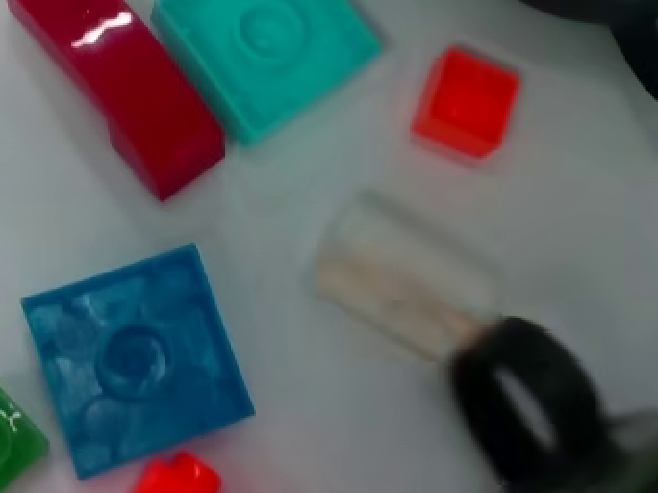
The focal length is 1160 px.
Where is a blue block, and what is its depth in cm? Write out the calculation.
Location: (133, 347)
Edge pixels: (107, 274), (167, 447)
Span in the image = √((167 - 107)² + (447 - 274)²) = 183 px
True span ≈ 3.1 cm
Distance from the camera = focal length · true span / span in the image = 1160 · 3.1 / 183 = 19.7 cm
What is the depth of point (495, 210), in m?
0.228
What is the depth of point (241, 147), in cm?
22.1
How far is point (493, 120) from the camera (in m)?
0.221
